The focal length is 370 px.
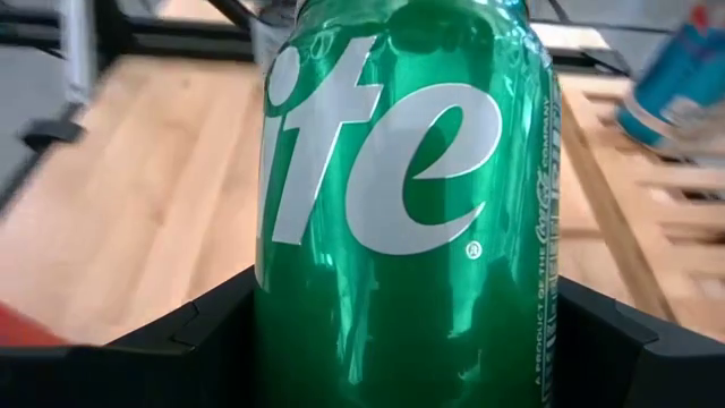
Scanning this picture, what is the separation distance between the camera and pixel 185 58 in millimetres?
524

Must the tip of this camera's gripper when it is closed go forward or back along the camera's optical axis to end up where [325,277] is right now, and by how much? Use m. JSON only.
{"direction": "back", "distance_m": 0.047}

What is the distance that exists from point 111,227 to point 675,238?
428mm

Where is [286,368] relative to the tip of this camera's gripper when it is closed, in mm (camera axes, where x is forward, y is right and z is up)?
(-43, -24, -10)

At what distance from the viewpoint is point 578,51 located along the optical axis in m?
0.570

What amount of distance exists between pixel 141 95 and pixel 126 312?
0.295 m

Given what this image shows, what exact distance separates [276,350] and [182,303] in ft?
0.935

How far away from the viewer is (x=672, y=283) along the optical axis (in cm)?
16.2

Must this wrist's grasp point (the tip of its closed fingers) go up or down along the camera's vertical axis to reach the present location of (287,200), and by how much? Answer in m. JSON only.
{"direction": "up", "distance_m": 0.020}

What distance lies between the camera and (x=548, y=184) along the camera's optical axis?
6.6cm

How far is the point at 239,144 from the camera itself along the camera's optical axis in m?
0.429

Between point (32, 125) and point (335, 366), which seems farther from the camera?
point (32, 125)

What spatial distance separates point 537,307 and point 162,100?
51.5cm

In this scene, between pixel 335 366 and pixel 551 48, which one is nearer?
pixel 335 366

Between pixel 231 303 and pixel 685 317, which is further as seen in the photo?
pixel 685 317

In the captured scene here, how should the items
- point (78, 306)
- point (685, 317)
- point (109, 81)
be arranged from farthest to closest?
1. point (109, 81)
2. point (78, 306)
3. point (685, 317)

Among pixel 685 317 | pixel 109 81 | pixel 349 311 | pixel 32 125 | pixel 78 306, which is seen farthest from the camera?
pixel 109 81

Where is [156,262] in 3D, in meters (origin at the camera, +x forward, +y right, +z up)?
(0.333, -0.184, -0.050)

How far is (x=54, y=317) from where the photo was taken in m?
0.297

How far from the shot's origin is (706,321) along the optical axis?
152 mm

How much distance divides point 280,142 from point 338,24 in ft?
0.075

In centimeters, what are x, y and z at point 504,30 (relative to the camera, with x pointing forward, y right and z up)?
(6.2, 2.4, 3.0)

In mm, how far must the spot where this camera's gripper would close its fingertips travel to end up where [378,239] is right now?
52

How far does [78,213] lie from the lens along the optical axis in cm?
35.8

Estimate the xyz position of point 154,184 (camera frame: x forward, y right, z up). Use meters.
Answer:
(0.386, -0.215, 0.023)

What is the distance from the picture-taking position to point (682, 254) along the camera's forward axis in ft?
0.562

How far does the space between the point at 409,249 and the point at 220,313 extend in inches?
1.53
